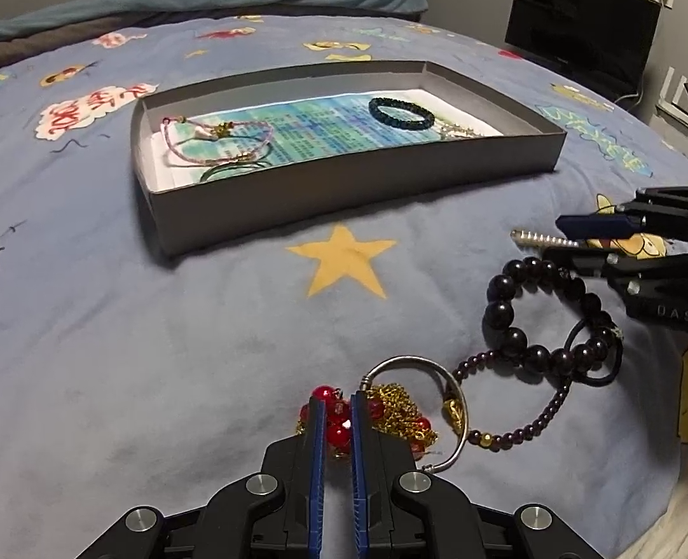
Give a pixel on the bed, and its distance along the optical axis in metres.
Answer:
(98, 337), 0.134 metres

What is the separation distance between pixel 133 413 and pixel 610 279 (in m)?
0.23

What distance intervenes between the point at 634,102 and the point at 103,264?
1679 millimetres

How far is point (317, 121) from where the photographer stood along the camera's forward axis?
0.30 metres

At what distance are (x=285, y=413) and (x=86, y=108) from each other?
40.7 cm

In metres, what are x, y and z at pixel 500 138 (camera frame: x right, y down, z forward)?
(0.100, -0.091, 0.226)

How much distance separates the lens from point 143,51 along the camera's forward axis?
1.875 ft

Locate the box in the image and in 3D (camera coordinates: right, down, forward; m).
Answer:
(340,191), at (-0.002, -0.046, 0.198)

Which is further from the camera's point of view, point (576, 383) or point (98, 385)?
point (576, 383)

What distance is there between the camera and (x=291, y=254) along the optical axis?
0.18 metres

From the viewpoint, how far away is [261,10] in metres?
0.98

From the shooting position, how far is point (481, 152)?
0.23 meters

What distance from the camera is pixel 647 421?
15.9 centimetres

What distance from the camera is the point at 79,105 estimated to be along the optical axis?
342mm

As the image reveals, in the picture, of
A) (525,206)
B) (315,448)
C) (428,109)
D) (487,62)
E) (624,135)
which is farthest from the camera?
(487,62)

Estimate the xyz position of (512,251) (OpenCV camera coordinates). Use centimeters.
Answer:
(9.4, -1.7, 20.5)

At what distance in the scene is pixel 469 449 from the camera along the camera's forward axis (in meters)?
0.14

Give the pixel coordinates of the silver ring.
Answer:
[419, 400]

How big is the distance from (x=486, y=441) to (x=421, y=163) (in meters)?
0.15

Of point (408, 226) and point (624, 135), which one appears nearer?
point (408, 226)
